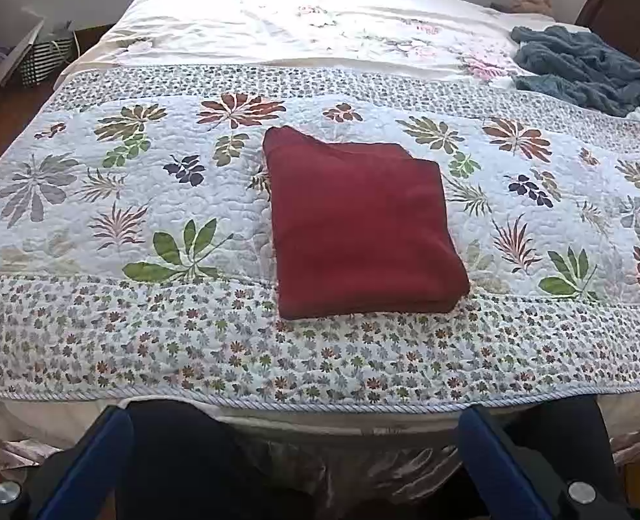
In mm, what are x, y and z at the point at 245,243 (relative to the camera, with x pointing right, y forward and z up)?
(-94, 502, 22)

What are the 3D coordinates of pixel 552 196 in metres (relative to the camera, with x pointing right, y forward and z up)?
(0.440, 0.658, 0.129)

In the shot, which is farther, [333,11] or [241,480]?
[333,11]

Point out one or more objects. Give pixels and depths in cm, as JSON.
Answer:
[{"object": "blue-grey fleece blanket", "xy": [585, 67], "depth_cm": 101.4}, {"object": "dark red garment", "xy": [361, 222], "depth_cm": 50.9}, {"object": "floral quilt", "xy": [98, 238], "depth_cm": 48.1}]

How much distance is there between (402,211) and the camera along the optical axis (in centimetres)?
52.4

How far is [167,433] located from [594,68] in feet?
5.035

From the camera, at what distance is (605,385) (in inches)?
16.81

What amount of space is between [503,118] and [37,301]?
96.5 centimetres

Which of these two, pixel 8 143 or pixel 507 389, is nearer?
pixel 507 389

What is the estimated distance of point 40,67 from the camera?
1.662m

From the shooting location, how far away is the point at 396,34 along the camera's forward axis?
3.628 ft

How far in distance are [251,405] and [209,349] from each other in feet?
0.245

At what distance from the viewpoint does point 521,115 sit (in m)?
0.846

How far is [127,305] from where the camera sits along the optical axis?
42.8 centimetres

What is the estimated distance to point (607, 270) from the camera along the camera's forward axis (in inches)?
22.68

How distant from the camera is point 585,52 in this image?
1017mm

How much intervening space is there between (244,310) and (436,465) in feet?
1.376

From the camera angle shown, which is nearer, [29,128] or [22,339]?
[22,339]
